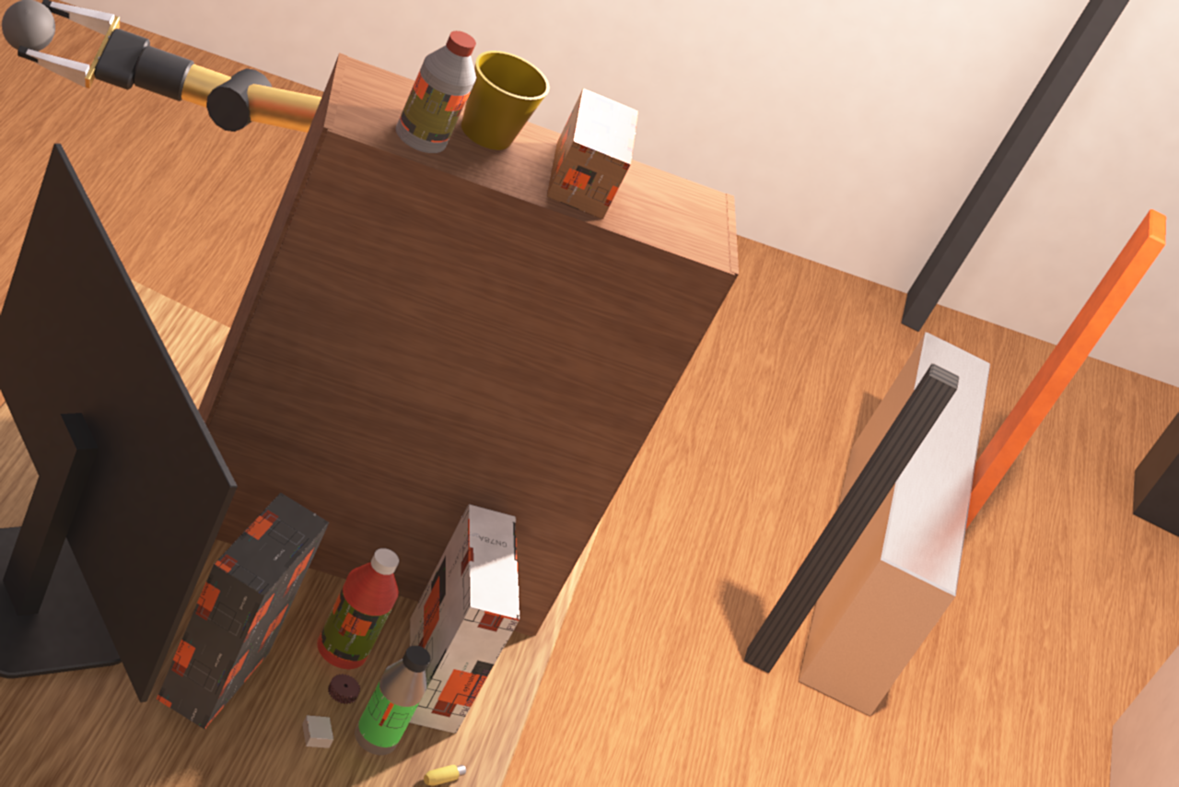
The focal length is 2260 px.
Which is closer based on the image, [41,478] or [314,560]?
[41,478]

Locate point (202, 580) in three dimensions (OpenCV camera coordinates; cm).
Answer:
(-47.3, 22.8, 275.6)

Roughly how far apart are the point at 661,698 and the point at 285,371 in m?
1.712

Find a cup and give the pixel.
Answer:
[502, 99]

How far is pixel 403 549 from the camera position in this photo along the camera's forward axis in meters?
2.822

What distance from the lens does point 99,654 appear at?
2590 mm

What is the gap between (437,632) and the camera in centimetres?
270.5

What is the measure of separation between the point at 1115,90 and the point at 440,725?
3.107 metres

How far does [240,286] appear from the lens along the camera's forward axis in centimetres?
459.5

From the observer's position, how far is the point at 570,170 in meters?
2.493

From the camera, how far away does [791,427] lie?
16.394 ft

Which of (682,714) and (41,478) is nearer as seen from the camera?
(41,478)

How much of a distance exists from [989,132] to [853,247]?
1.463 feet

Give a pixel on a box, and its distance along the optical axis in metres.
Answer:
(466, 616), 2.603 metres

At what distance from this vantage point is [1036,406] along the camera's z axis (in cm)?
433.0

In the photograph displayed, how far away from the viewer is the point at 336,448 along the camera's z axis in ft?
8.929

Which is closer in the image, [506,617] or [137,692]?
[137,692]

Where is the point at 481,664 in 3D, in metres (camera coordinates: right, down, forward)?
(-0.127, 0.320, 2.657)

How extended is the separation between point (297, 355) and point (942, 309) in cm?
324.9
